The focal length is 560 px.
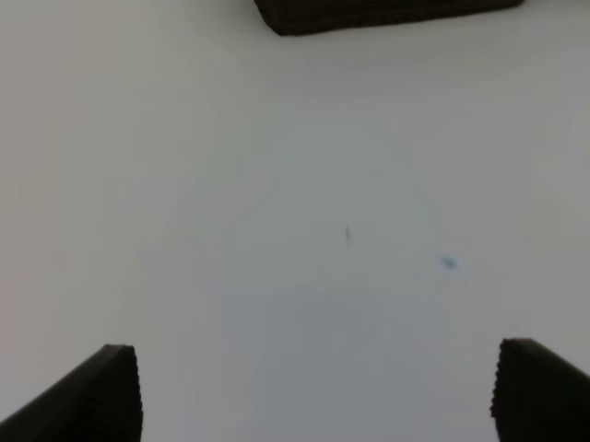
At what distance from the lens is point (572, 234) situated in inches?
15.96

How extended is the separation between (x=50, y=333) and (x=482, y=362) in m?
0.283

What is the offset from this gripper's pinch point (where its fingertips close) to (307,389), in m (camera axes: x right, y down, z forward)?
(0.001, 0.074, 0.230)

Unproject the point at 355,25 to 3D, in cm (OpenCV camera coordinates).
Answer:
(4.9, -17.8, 49.9)

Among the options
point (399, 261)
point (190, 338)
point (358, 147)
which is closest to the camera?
point (190, 338)

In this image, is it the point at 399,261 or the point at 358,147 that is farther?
the point at 358,147

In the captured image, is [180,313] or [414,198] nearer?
[180,313]

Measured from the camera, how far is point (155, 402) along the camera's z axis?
351 millimetres

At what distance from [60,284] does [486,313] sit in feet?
0.955

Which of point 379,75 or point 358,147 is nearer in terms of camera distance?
point 358,147

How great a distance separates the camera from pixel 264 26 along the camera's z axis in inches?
19.71

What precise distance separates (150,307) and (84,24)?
278mm

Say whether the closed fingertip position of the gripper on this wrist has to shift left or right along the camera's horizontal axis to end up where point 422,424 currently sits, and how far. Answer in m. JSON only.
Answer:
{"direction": "right", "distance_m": 0.072}

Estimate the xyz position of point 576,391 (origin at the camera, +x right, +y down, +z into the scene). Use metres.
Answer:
(0.046, 0.028, 0.094)

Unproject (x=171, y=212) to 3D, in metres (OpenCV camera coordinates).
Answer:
(-0.095, -0.010, 0.415)

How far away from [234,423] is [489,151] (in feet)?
0.908

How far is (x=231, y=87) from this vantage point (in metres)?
0.469

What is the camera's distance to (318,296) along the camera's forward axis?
38.4cm

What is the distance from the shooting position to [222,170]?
432mm

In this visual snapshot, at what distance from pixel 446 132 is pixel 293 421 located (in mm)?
251

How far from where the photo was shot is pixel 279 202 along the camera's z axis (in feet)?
1.373

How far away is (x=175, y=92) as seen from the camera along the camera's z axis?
46.6cm

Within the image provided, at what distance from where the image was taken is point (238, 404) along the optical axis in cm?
35.0

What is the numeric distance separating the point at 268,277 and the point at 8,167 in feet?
0.726

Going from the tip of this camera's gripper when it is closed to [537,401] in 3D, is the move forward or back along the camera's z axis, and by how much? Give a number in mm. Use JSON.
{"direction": "back", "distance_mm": 21}

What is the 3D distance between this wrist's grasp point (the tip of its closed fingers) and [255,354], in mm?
250

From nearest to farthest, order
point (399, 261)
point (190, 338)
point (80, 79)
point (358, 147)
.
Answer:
point (190, 338)
point (399, 261)
point (358, 147)
point (80, 79)
